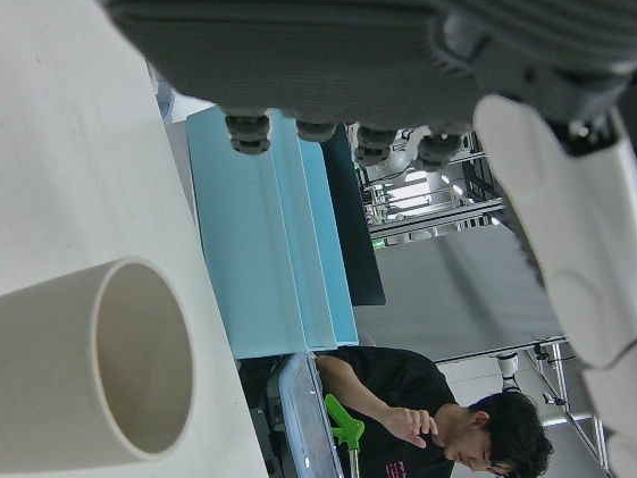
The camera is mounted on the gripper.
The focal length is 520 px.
[request] How far into the scene is pixel [123, 454], counting from the camera, in millimeters? Answer in JSON.
[reply] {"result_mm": 192}
[request] What's the depth to pixel [263, 425], in millimeters? Answer in JSON.
[reply] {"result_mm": 733}
[request] the depth at pixel [597, 361], in millimeters? Answer in JSON.
[reply] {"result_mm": 86}
[request] Camera distance of pixel [220, 266], in millimeters? Answer in JSON.
[reply] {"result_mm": 616}
[request] What is the Euclidean distance between pixel [234, 89] and pixel [220, 266], in millimeters? Answer in JSON.
[reply] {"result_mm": 539}
